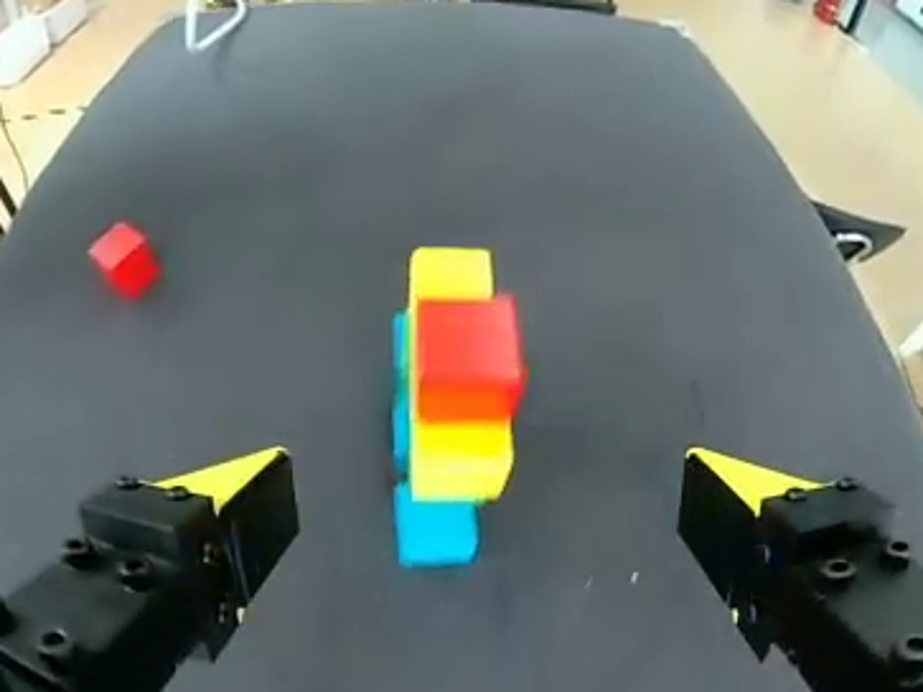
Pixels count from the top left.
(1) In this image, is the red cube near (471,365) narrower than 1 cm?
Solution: nope
